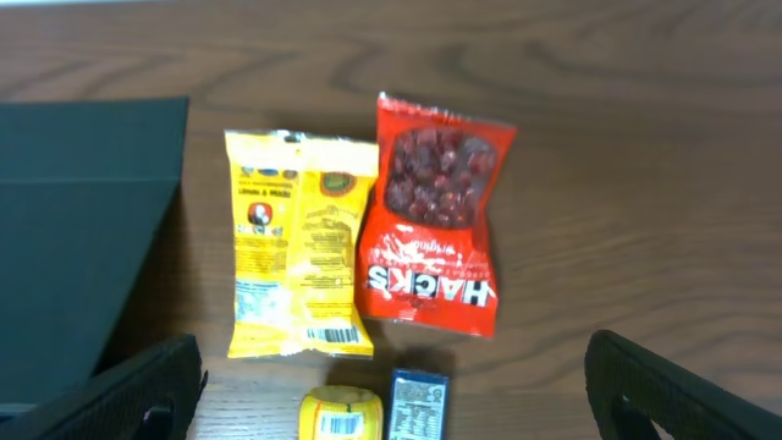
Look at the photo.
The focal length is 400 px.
side shift to align with the container at (73,232) (centimetres; positive means right) ... -25
the yellow packet at (299,245) left or right of hand ... left
tool tip to the container at (73,232) along axis (centimetres) ... 21
